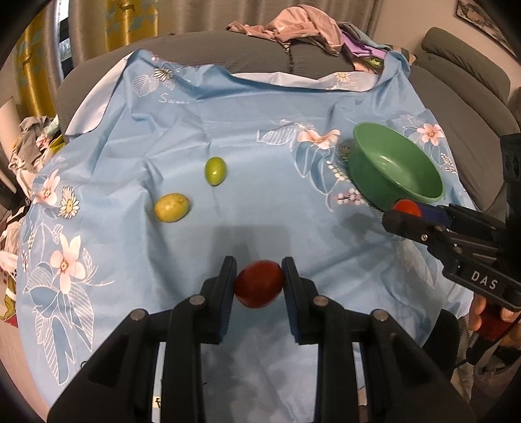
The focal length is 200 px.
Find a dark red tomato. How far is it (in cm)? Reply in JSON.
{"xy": [258, 287], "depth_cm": 9.9}
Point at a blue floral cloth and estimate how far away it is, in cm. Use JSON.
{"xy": [260, 137], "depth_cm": 33.1}
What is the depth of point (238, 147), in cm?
32.2
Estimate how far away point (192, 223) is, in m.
0.25
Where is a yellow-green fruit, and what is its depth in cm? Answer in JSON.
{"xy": [172, 207], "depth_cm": 22.7}
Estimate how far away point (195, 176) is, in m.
0.30
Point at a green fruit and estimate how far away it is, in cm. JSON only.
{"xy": [214, 170], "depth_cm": 27.2}
